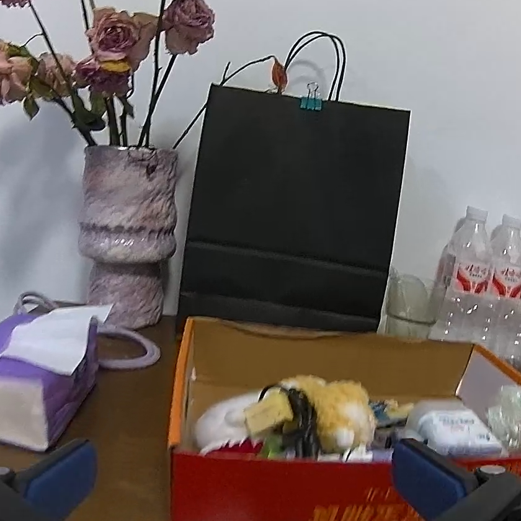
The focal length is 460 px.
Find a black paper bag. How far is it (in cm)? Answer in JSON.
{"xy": [292, 210], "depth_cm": 54.8}
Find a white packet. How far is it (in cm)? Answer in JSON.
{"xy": [459, 430], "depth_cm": 35.3}
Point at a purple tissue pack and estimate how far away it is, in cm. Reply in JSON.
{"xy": [19, 378], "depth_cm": 31.5}
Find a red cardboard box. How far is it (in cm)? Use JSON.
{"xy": [286, 508], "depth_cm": 26.7}
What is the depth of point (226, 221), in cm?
55.6
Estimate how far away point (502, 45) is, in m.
0.531
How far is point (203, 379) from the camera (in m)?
0.481
